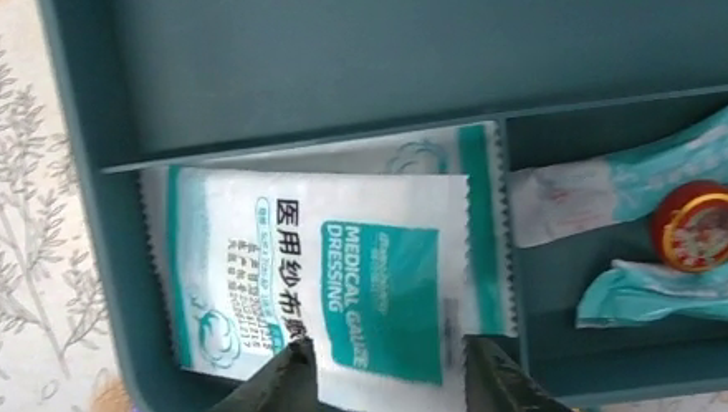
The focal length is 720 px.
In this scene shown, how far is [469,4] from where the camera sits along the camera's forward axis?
0.646 feet

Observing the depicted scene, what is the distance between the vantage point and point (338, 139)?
0.635 feet

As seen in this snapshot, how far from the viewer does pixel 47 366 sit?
332mm

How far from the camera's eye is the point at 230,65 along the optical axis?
204mm

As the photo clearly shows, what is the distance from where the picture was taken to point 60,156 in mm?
317

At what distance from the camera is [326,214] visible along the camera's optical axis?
0.183m

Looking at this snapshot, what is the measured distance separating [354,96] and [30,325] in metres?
0.215

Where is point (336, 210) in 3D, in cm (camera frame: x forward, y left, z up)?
(18.2, 0.7, -0.2)

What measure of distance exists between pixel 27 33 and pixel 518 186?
22.6 centimetres

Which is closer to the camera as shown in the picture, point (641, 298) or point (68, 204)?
point (641, 298)

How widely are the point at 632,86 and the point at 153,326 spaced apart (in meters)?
0.150

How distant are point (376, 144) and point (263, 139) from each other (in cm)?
3.4

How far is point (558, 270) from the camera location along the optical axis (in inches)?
8.04

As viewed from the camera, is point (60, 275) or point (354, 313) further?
point (60, 275)

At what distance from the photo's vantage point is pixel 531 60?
0.647ft

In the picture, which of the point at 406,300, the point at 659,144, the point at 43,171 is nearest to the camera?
the point at 406,300

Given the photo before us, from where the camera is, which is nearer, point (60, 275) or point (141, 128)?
point (141, 128)

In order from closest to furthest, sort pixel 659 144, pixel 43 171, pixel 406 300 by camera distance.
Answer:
pixel 406 300
pixel 659 144
pixel 43 171

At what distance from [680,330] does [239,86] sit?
145 millimetres

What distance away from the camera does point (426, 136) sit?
0.191 metres

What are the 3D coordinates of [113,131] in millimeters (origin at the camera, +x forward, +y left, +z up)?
(197, 67, 20)

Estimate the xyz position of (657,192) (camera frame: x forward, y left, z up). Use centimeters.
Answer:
(19.4, -8.1, 0.4)
